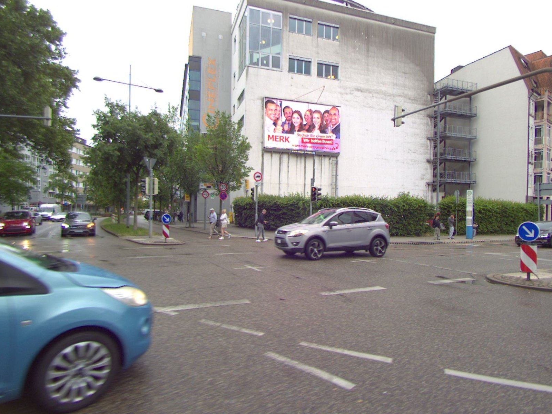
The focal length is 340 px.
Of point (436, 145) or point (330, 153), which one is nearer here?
point (330, 153)

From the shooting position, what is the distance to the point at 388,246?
1224cm

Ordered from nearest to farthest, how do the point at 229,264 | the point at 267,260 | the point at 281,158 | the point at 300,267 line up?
the point at 229,264 → the point at 267,260 → the point at 300,267 → the point at 281,158

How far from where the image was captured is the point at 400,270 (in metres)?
8.85

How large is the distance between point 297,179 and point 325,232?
93.3ft

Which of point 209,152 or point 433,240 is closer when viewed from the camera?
point 433,240

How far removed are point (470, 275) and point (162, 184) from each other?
1378 inches

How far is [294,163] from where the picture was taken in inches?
1542

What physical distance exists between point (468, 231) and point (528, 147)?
2509cm

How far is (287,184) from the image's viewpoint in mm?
38943

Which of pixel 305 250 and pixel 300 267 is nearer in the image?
pixel 300 267

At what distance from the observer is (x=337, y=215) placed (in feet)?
43.3

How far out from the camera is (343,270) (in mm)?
8650

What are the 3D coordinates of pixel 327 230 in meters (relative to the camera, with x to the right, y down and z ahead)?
(1.71, 0.73, 11.14)

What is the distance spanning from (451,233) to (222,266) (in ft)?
67.0

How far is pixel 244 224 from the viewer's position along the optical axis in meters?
32.7

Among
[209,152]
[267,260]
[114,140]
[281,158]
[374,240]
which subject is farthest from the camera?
[281,158]

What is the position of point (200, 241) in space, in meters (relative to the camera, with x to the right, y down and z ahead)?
(-3.51, 1.54, 15.92)

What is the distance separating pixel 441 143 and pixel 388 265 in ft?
160

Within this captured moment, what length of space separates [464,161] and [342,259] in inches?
1740

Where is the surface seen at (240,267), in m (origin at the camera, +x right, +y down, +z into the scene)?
(-0.92, 1.49, 8.77)

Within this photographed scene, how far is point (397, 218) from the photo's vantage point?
24.2 m

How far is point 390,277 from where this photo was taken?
310 inches
